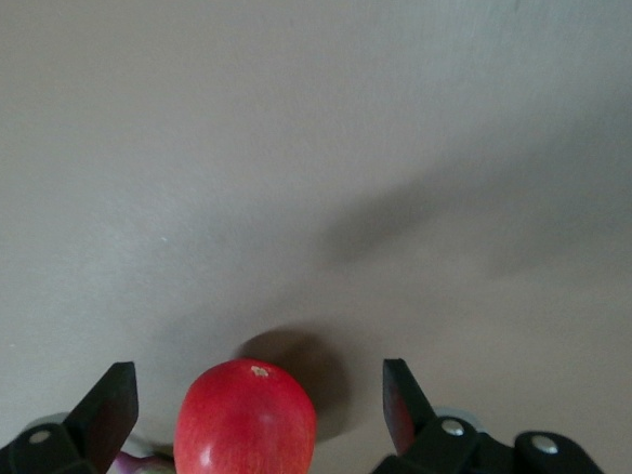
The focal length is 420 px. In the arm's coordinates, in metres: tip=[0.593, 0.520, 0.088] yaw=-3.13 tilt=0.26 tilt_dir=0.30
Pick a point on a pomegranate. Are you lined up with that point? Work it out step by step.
Pomegranate: at (245, 417)
Spot straight below the gripper: (304, 291)
Offset right in the picture ~ -0.019 m
Offset up in the picture ~ -0.046 m
Picture right, in the arm's axes = (cos(yaw), sin(yaw)) = (cos(-3.13), sin(-3.13)) = (-1.000, -0.012)
Picture up, in the arm's axes = (-sin(yaw), cos(yaw)) = (0.012, -1.000)
Move = offset right * picture right + offset up * picture up = -0.019 * (-1.000, -0.012) + (-0.046) * (0.012, -1.000) = (0.018, 0.046) m
Goal = tip + move = (0.593, 0.520) + (0.018, 0.046) = (0.611, 0.566) m
Distance to move = sqrt(0.018**2 + 0.046**2) = 0.049 m
Lined up (within 0.02 m)? 0.049 >= 0.02, so no
